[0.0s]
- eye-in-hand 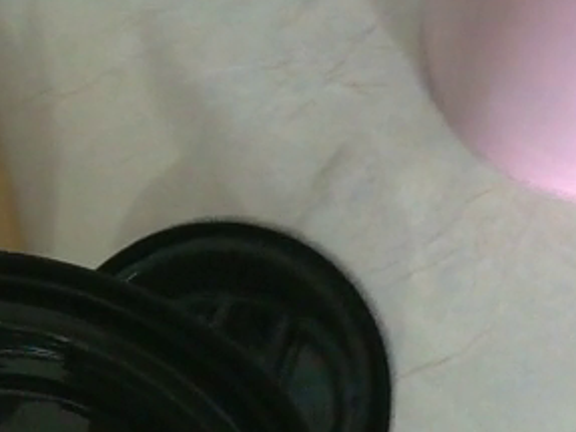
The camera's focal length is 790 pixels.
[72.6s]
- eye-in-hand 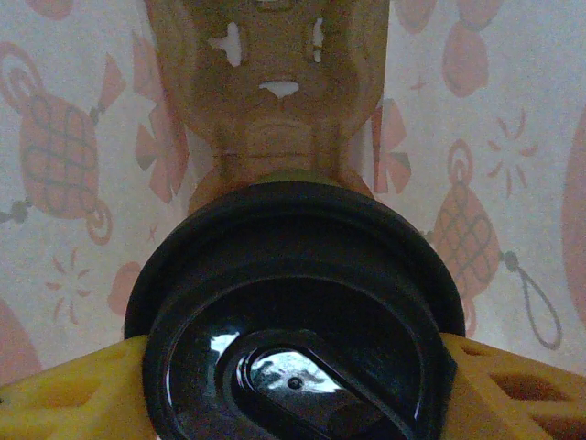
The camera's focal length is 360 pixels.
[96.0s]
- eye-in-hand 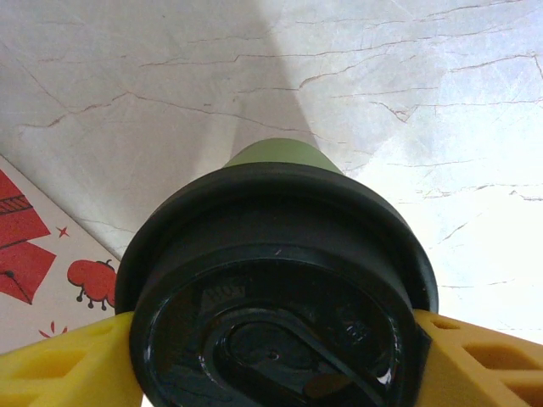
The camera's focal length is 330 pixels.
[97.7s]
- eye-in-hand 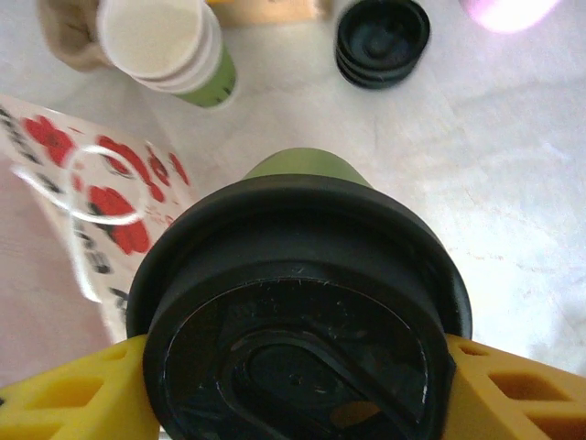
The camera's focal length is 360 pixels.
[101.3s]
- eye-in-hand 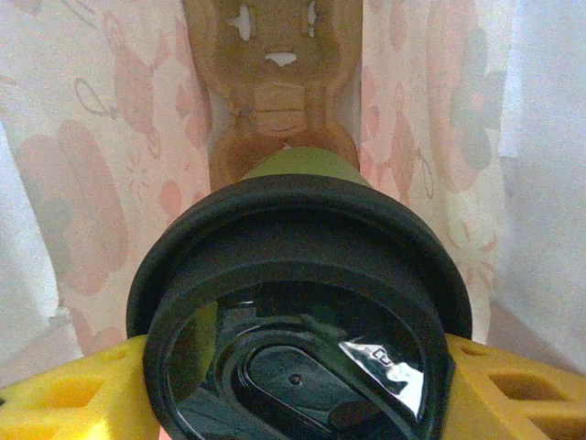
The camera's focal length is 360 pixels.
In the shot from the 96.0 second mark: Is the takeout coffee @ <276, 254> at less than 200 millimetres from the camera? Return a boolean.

true

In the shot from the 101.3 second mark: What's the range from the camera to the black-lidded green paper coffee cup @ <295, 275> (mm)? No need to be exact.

72 millimetres

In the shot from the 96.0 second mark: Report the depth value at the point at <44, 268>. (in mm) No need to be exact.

170 millimetres

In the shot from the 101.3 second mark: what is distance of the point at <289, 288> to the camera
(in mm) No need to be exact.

78 millimetres

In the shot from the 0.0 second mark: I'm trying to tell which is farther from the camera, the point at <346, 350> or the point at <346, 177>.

the point at <346, 177>

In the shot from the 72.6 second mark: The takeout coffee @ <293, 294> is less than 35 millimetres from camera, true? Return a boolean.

false

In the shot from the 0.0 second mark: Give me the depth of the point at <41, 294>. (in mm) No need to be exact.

90 millimetres

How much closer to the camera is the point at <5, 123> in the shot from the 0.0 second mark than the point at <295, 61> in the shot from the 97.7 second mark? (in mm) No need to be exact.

149 millimetres

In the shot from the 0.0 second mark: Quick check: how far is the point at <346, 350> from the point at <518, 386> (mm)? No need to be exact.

66 millimetres

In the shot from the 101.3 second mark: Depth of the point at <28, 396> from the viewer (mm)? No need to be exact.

65 millimetres

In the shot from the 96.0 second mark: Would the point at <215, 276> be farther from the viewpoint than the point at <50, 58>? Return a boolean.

false

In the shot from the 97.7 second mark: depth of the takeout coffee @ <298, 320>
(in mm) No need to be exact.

77 millimetres

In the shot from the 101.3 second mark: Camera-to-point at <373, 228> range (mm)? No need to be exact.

84 millimetres

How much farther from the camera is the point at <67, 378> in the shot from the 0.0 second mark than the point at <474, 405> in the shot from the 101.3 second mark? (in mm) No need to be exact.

29 millimetres

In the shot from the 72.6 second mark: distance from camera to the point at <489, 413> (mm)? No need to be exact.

62 millimetres

